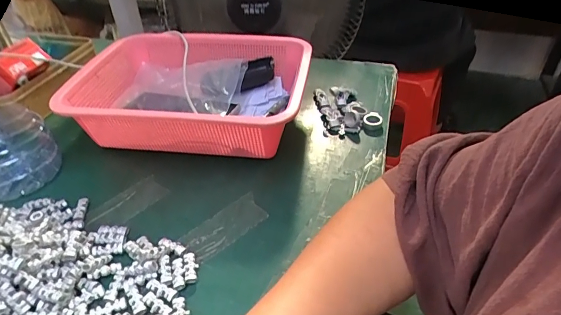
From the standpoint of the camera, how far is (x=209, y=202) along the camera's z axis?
43.2 cm

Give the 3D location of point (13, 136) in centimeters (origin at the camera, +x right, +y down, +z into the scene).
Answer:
(-32.7, -2.6, 47.1)

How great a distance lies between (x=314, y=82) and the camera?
0.617 meters

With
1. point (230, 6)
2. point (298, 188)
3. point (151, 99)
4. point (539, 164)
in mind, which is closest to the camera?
point (539, 164)

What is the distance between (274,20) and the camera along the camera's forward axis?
65.1 cm

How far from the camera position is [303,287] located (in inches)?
10.22

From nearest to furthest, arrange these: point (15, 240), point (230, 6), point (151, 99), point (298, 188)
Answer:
point (15, 240), point (298, 188), point (151, 99), point (230, 6)

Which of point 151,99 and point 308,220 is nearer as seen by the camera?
point 308,220

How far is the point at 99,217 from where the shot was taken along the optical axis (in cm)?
41.6

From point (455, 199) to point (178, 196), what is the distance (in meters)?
0.293

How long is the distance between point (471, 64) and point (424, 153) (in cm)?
154.4

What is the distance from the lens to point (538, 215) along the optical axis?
8.37 inches

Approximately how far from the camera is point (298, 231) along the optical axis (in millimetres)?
394

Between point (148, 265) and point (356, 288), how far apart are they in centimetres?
19.0

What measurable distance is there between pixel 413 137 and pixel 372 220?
120.3 centimetres

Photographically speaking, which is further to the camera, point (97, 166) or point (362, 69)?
point (362, 69)

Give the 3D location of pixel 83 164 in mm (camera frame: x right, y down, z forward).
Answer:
(-248, 9, 484)

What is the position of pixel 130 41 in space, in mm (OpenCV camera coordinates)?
(-220, -171, 564)

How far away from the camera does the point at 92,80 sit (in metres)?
0.511

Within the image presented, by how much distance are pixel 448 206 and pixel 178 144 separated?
319 millimetres

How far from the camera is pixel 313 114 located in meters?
0.558

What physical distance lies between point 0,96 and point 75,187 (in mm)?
196

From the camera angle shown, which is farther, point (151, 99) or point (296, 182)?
point (151, 99)
